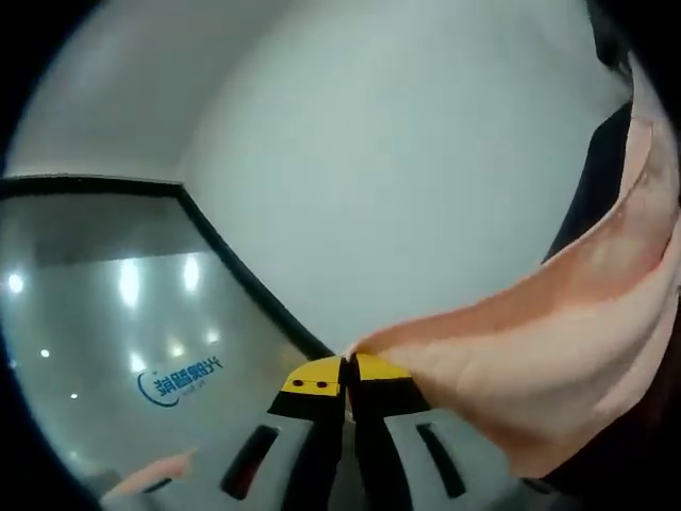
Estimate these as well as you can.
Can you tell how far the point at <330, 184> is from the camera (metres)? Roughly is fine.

I'd estimate 0.70 metres.

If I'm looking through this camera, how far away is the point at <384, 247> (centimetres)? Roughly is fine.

65 centimetres.

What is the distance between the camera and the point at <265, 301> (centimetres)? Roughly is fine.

Close to 80 centimetres.

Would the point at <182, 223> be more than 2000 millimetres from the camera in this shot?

No.

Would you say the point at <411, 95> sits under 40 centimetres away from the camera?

No.

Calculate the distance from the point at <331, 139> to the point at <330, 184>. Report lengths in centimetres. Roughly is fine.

It comes to 16 centimetres.

